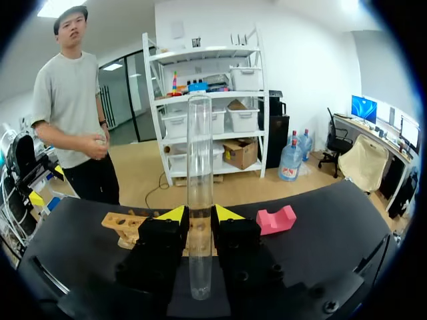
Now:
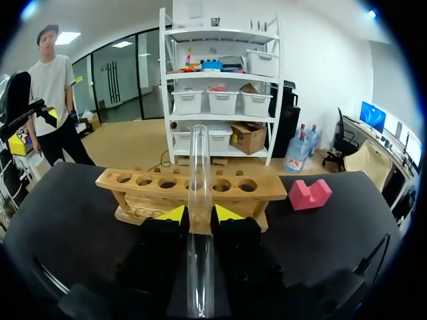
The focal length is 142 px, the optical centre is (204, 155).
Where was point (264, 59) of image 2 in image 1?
[247, 73]
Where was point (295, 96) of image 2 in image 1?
[283, 104]
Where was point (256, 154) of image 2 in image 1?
[250, 168]
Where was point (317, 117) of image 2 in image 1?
[307, 121]
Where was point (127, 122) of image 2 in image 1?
[123, 145]
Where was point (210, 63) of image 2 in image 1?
[196, 84]
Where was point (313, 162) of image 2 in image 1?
[308, 166]
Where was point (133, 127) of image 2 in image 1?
[130, 150]
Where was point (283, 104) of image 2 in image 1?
[271, 115]
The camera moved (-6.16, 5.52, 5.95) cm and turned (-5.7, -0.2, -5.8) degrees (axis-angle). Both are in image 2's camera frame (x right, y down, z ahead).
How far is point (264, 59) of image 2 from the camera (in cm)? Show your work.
Same point in image 1: (247, 73)
Lens distortion: too large to triangulate
Depth by eye ≈ 96.2 cm
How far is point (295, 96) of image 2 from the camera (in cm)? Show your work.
Same point in image 1: (283, 104)
Lens distortion: too large to triangulate
Depth by eye ≈ 137.9 cm
